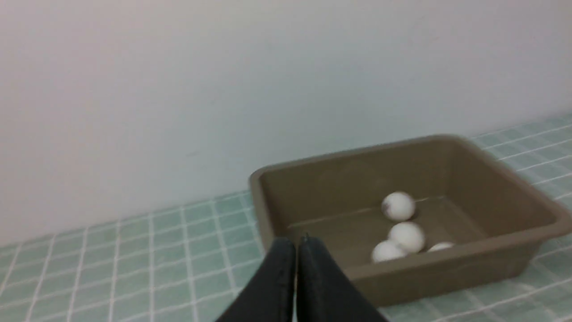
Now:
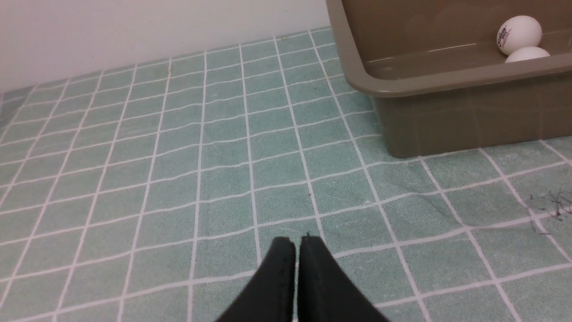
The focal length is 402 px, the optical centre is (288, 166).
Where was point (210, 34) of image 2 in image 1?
[156, 198]
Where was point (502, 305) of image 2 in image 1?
out of view
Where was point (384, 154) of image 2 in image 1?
hidden
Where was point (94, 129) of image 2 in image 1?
[49, 299]
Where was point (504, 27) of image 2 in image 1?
[386, 201]
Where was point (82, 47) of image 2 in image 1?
[37, 215]
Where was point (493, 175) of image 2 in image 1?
out of view
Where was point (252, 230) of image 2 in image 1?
out of view
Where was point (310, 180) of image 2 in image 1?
out of view
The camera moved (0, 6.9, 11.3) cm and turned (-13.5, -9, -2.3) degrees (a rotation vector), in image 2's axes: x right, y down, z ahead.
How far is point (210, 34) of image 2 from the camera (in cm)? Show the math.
In image 1: (156, 198)
Lens distortion: small
Without the rotation = (156, 198) rotated by (13.5, 9, 2.3) degrees = (223, 99)
Parallax in y = 99 - 34 = 65 px
Pixels from centre = 99 - 166 = -67 px
Depth = (focal length * move down - pixels from centre * move ahead) / parallax = (402 * 6.9 - (-67) * 11.3) / 65 = (2773.8 - (-757.1)) / 65 = 3530.9 / 65 = 54.3 cm
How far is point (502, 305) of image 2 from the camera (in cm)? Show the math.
In image 1: out of view, so can't triangulate
Depth ≈ 23.4 cm
